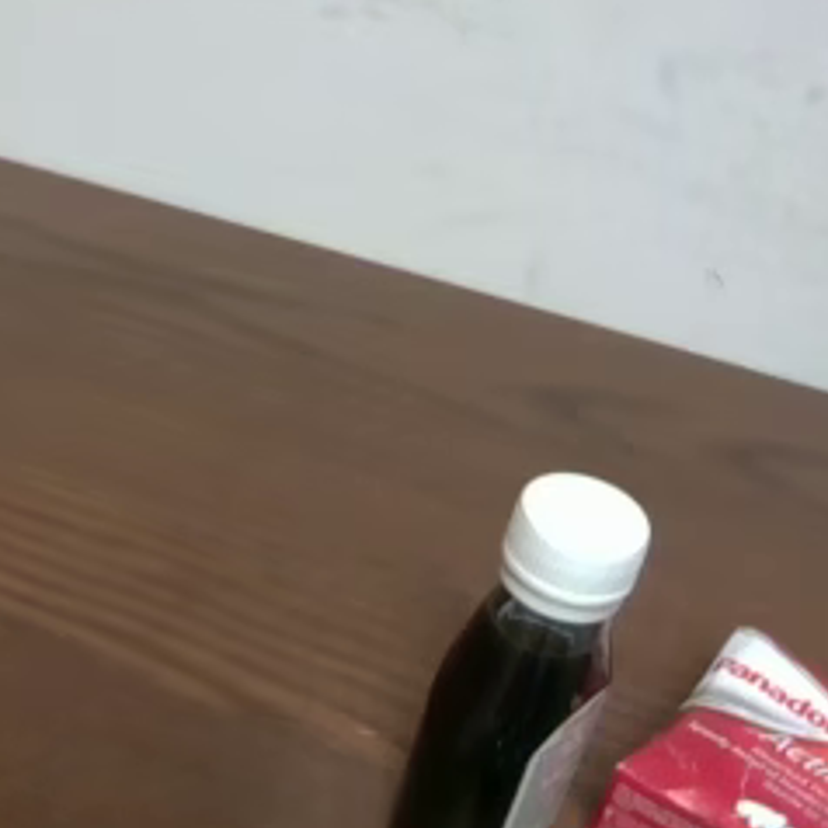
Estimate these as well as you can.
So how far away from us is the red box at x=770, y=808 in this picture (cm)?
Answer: The estimated depth of the red box at x=770, y=808 from the camera is 28.6 cm.
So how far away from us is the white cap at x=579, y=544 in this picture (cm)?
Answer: The estimated depth of the white cap at x=579, y=544 from the camera is 24.0 cm.
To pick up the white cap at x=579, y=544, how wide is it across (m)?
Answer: For the white cap at x=579, y=544, the width is 0.029 m.
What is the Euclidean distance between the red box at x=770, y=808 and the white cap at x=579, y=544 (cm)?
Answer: The distance from the red box at x=770, y=808 to the white cap at x=579, y=544 is 10.4 cm.
